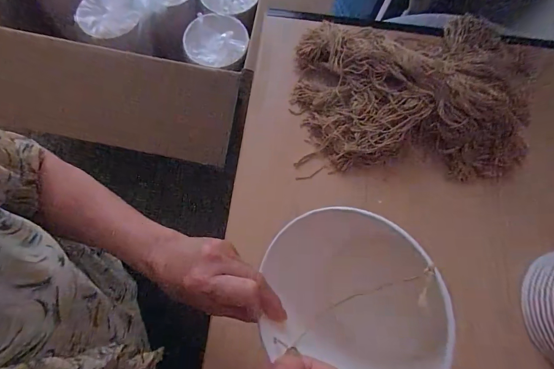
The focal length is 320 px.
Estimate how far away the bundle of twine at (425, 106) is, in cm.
49.4
